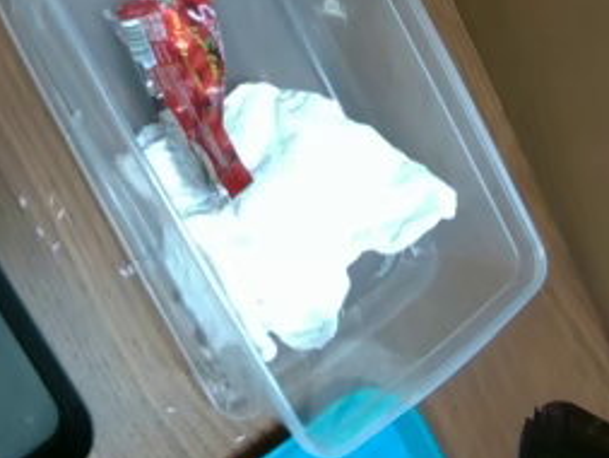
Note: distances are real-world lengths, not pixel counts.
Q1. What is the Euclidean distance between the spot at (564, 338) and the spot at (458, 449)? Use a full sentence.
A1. The spot at (564, 338) and the spot at (458, 449) sit about 124 millimeters from each other.

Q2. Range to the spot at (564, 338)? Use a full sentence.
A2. The depth of the spot at (564, 338) is 641 millimeters.

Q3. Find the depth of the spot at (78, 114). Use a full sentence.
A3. The spot at (78, 114) sits 441 millimeters from the camera.

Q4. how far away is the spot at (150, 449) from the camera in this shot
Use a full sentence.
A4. The range from the camera to the spot at (150, 449) is 471 millimeters.

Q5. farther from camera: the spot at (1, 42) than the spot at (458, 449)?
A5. No.

